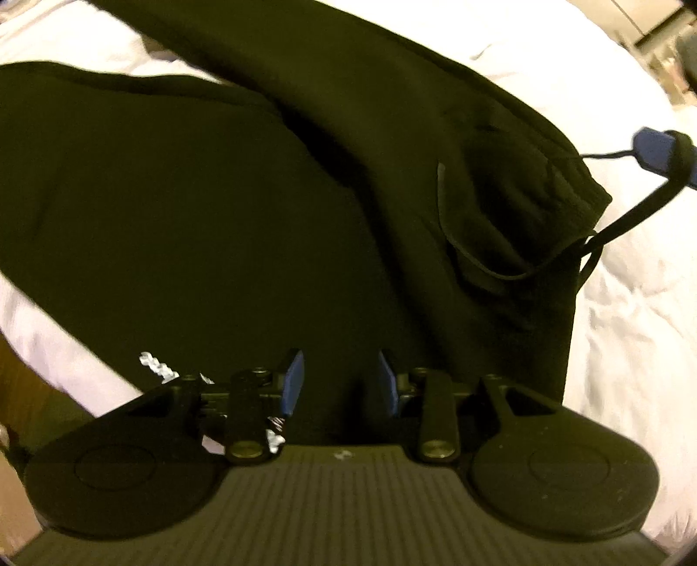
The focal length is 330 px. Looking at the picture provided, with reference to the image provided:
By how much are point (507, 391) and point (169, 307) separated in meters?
0.17

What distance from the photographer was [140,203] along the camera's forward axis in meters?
0.17

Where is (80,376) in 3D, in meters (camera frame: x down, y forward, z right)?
(0.064, 0.166, -0.189)

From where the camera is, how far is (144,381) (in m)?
0.15

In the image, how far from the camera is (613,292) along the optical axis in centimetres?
30.4

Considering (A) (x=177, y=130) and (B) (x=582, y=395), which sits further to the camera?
(B) (x=582, y=395)

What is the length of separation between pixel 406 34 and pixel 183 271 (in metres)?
0.40

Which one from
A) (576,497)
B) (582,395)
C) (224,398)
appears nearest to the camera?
(576,497)

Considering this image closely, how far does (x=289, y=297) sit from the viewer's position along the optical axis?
18.6 cm

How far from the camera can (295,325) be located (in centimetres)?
18.3

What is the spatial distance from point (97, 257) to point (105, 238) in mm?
13

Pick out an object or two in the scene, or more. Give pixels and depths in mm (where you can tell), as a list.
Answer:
- waistband (566, 183)
- drawstring (627, 220)
- black trousers (218, 209): 185 mm

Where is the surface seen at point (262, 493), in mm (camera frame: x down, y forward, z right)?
(38, 50, -16)

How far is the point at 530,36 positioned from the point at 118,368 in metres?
0.65

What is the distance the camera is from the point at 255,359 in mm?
173

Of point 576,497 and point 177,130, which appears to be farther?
point 177,130

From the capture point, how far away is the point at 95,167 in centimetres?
16.8

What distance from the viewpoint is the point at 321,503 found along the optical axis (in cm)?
4.8
